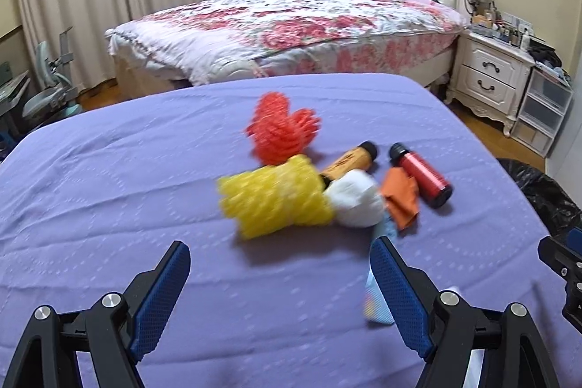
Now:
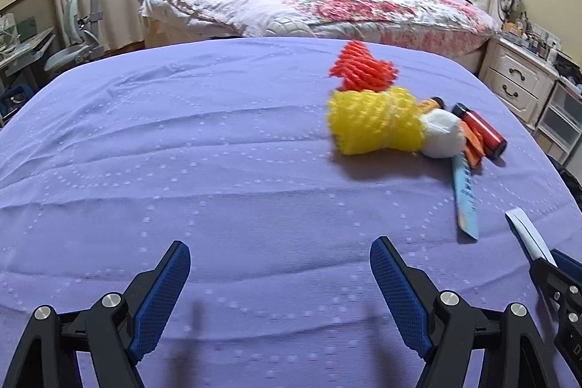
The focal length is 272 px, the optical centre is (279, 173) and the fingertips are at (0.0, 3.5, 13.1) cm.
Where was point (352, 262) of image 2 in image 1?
[240, 354]
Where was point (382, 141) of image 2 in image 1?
[282, 222]
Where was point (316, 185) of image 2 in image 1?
[212, 276]
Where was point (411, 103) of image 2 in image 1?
[308, 177]
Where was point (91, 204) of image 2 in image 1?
[41, 290]
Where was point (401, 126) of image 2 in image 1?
[298, 207]
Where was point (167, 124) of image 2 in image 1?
[96, 207]
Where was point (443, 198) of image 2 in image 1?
[355, 276]
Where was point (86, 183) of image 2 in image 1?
[37, 269]
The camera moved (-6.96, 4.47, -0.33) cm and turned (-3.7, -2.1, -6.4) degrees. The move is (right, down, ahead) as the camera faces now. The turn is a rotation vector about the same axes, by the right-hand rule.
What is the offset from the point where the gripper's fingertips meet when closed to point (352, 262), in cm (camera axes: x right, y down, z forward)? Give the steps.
In image 1: (240, 354)
Lens distortion: too large to triangulate
Estimated depth ≈ 14.1 cm
Right of the camera ≈ 4.0 cm
Down from the camera ≈ 4.9 cm
From the fingertips = (right, down, depth) - fingertips = (4.0, 4.9, 14.1) - (0.0, 3.5, 13.1) = (4.0, 1.4, 1.0) cm
Between the fingers? maybe
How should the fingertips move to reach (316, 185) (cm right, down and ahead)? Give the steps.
In image 1: (212, 276)
Lens distortion: small
With the camera's turn undone = (212, 276) rotated by (3.7, 2.1, 6.4) degrees = (214, 248)
Disparity in x = 214 - 316 = -102 px
Pixels from centre = 214 - 279 = -65 px
Depth = (focal length × move right - pixels from centre × move ahead) / disparity = (272 × (-6.96) - (-65) × (-0.33)) / (-102) = (-1893.12 - 21.45) / (-102) = -1914.57 / (-102) = 18.8 cm
Right of the camera = (x - centre x) × depth / focal length = (316 - 279) × 18.8 / 272 = 2.6 cm
Down from the camera = (y - centre y) × depth / focal length = (185 - 173) × 18.8 / 272 = 0.8 cm
From the fingertips = (right, down, depth) - fingertips = (2.6, 0.8, 18.8) - (0.0, 3.5, 13.1) = (2.6, -2.7, 5.7) cm
Between the fingers? no
